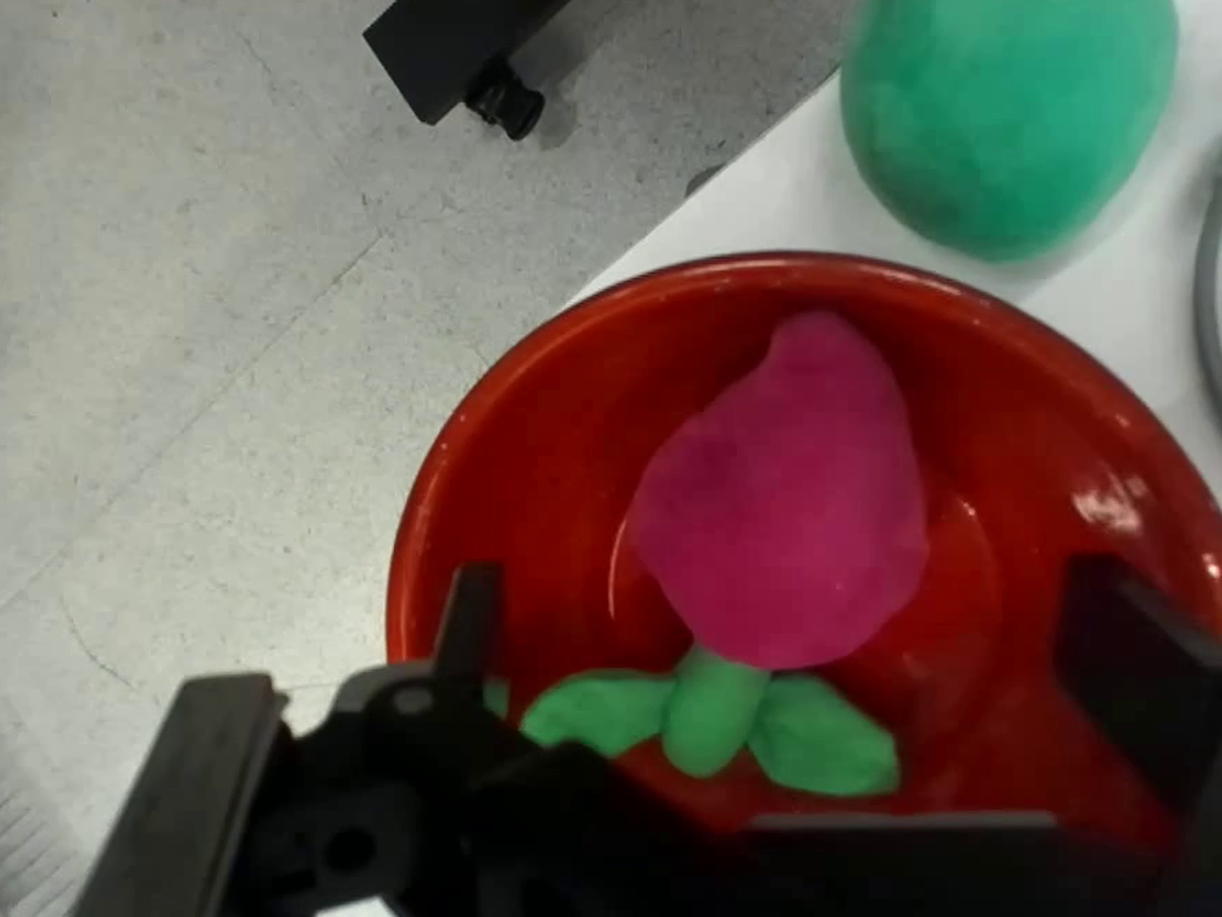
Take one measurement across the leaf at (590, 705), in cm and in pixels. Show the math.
Real size ≈ 3.0 cm
Endpoints: (540, 696), (662, 720)
Size in pixels = √((662 - 540)² + (720 - 696)²) = 124 px
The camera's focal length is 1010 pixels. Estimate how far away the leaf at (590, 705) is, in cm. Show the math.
Depth = focal length × real size / size in pixels = 1010 × 3.0 / 124 = 24.4 cm
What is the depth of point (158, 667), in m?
0.917
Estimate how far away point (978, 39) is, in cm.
18.1
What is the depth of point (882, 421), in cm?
20.3
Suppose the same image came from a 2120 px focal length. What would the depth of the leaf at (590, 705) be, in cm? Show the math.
Depth = focal length × real size / size in pixels = 2120 × 3.0 / 124 = 51.3 cm
